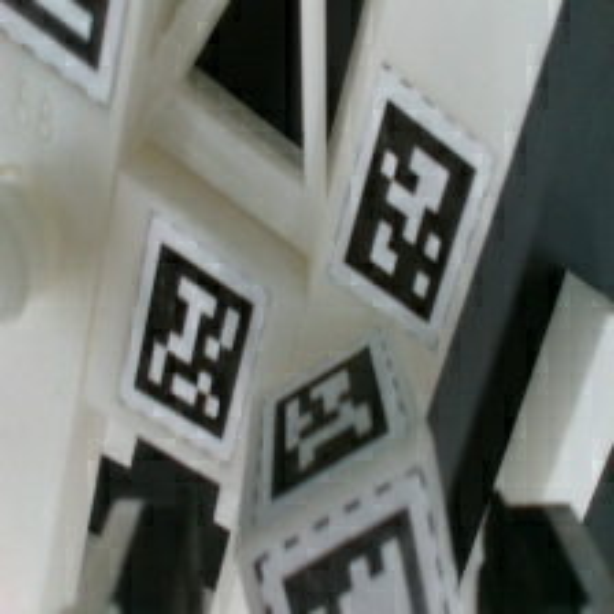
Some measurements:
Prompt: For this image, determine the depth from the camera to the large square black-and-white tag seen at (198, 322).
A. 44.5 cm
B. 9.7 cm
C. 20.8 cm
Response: B. 9.7 cm

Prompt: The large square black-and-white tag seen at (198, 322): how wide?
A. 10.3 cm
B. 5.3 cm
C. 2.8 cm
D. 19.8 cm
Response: C. 2.8 cm

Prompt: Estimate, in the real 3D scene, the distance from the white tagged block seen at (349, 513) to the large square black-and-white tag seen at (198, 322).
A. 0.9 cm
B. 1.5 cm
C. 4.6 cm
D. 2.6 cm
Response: C. 4.6 cm

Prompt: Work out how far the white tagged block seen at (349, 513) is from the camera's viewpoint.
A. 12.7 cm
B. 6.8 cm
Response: B. 6.8 cm

